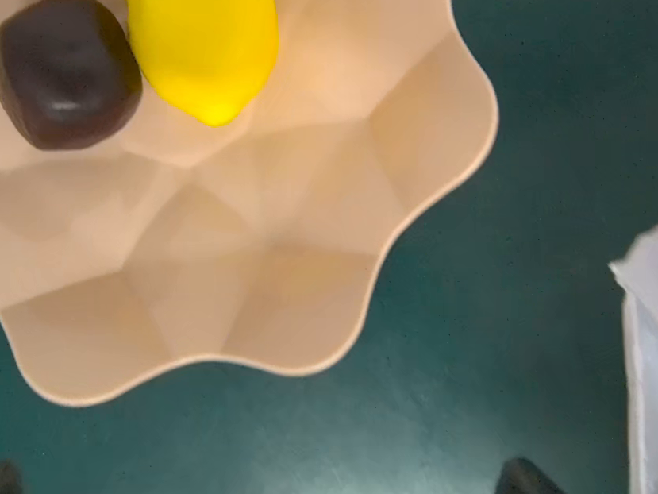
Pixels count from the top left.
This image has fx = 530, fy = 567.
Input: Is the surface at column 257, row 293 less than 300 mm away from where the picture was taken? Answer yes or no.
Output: Yes.
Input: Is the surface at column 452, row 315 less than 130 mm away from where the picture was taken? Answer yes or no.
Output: No.
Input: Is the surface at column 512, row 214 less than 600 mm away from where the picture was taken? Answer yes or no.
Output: Yes.
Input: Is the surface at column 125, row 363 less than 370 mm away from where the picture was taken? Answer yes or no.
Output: Yes.
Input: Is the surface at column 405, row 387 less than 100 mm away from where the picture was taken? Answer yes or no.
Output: No.
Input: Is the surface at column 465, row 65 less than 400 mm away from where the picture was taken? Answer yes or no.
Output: Yes.
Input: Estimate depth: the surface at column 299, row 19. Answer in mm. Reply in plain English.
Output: Estimated at 241 mm.
